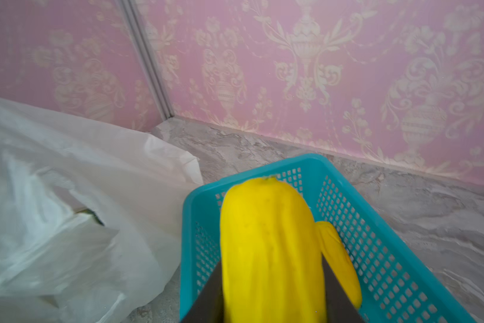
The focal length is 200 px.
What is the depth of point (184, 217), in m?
0.30
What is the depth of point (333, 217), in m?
0.37
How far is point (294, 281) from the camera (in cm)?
6.9
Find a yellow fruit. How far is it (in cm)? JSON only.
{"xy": [270, 247], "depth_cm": 7.3}
